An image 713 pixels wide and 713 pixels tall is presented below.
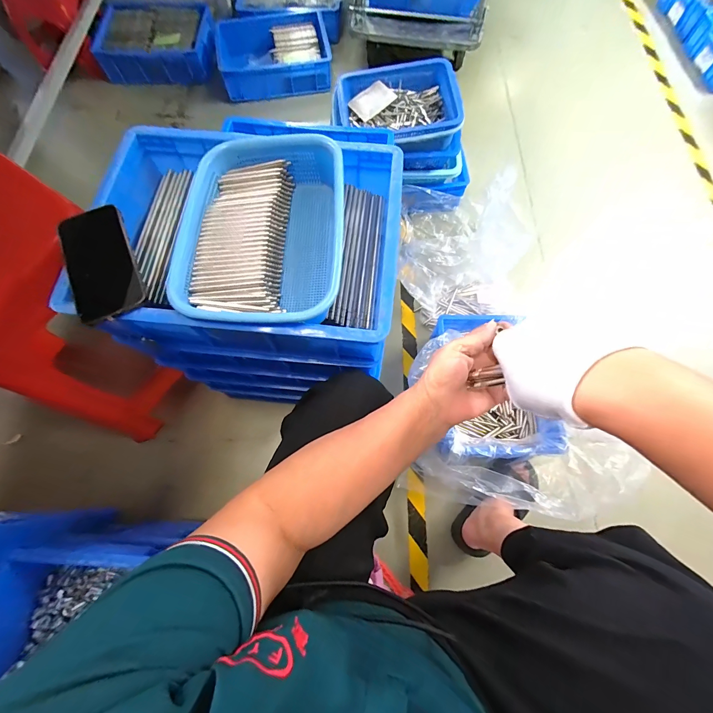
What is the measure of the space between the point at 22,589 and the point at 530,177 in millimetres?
1892

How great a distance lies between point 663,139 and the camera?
116.1 centimetres

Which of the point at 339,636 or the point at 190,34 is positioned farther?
the point at 190,34

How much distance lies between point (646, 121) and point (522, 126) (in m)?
0.42

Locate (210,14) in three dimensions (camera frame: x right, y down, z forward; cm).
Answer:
(-57.5, -134.6, 126.6)

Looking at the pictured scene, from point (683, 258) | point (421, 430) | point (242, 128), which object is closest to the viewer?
point (421, 430)

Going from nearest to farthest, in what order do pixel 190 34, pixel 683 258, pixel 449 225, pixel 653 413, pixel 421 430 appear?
1. pixel 653 413
2. pixel 421 430
3. pixel 449 225
4. pixel 683 258
5. pixel 190 34

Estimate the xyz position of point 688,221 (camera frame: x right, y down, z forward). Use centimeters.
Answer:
(113.1, -45.9, 109.8)

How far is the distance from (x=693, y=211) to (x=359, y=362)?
54.37 inches

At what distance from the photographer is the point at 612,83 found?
127.2 centimetres

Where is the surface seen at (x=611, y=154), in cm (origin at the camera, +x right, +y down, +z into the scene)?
(97.4, -77.4, 123.1)

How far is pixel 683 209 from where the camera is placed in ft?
3.63

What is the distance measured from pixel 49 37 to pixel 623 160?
225.5 centimetres

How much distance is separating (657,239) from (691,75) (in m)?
0.65

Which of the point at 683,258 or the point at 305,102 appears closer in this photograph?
the point at 683,258

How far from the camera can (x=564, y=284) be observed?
1442 mm

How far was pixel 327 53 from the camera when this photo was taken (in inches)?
45.47

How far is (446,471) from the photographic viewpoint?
730mm

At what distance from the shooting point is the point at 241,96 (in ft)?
4.04

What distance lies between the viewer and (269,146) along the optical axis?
18.51 inches

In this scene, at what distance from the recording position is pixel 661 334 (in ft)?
3.87

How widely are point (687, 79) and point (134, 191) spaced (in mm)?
1908

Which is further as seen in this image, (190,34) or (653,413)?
(190,34)
